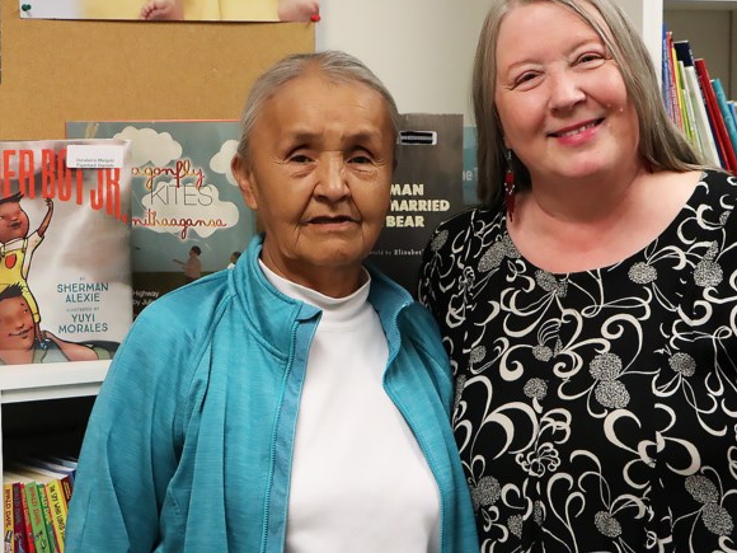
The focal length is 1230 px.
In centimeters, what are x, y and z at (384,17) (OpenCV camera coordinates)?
(3, -47, 222)

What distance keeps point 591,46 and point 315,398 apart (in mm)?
551

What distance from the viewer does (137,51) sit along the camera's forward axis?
2006 millimetres

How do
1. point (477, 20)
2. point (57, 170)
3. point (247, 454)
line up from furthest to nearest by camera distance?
point (477, 20) → point (57, 170) → point (247, 454)

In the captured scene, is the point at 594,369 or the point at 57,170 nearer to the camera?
the point at 594,369

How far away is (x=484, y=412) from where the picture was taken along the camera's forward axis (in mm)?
1535

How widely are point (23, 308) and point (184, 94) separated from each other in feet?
1.60

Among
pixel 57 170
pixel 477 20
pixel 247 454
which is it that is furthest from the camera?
pixel 477 20

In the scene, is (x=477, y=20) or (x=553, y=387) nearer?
(x=553, y=387)

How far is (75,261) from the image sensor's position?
5.91 ft

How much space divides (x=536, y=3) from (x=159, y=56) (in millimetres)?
727

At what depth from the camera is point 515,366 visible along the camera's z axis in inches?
60.4

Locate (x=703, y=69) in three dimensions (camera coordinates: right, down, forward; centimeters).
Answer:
(57, -35, 209)

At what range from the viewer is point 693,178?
158 cm

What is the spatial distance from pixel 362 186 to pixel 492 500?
418 millimetres

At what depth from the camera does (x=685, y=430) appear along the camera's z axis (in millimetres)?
1441

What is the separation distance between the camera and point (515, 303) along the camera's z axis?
1583mm

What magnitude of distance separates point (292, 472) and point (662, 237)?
0.54m

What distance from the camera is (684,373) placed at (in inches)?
57.6

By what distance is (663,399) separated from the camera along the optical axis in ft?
4.76

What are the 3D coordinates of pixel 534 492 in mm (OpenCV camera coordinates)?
(200, 261, 1483)

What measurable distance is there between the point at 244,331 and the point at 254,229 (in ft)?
1.78

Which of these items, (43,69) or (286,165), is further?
(43,69)
